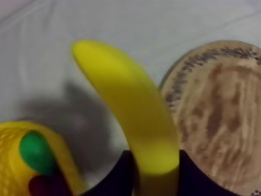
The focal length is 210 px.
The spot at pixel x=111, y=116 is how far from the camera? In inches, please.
Approximately 13.8 inches.
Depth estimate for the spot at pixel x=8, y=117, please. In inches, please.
I'd say 14.2 inches.
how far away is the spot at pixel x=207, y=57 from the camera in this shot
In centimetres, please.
34.8 centimetres or so.
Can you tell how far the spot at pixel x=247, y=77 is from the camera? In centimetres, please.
It's about 34.0 centimetres away.
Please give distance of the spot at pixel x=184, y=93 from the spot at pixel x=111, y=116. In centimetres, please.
Roughly 13.2 centimetres in a straight line.
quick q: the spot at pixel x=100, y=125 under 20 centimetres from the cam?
no
